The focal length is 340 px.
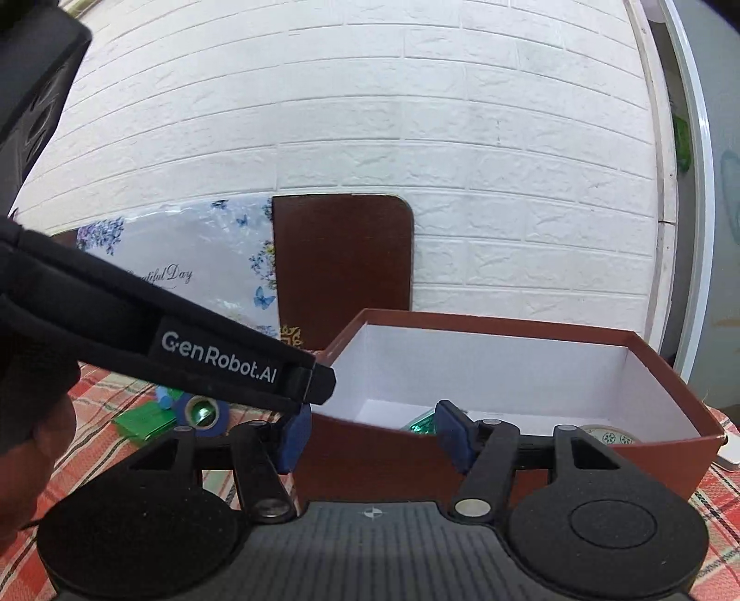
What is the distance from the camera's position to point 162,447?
0.241 feet

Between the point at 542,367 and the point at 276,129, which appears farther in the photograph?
the point at 276,129

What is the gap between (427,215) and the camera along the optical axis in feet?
1.658

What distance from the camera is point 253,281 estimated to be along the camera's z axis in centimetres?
51.9

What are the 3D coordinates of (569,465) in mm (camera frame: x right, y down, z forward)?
(45, 33, 66)

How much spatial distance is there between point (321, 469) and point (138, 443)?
22.3 centimetres

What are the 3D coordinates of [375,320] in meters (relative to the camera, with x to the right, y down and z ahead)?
(-0.001, -0.006, 0.345)

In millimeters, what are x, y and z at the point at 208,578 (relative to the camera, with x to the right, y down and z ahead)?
(-25, 37, 36)

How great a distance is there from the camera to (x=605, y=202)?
0.476m

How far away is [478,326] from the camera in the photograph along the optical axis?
32.2cm

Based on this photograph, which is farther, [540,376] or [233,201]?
[233,201]

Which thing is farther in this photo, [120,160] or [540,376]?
[120,160]

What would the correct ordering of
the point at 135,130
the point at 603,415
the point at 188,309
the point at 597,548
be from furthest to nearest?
1. the point at 135,130
2. the point at 603,415
3. the point at 188,309
4. the point at 597,548

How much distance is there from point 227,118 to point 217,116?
0.073ft

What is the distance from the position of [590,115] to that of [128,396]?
850mm

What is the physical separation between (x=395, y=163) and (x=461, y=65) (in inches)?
8.53

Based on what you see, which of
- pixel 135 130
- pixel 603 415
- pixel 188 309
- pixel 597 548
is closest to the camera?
pixel 597 548

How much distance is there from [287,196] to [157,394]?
1.109ft

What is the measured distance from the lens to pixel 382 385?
0.361m

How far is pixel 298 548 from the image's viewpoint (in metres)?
0.046

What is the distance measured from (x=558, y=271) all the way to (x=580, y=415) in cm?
28.7

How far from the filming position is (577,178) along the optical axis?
47.0 centimetres

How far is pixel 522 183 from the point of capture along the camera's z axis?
482mm
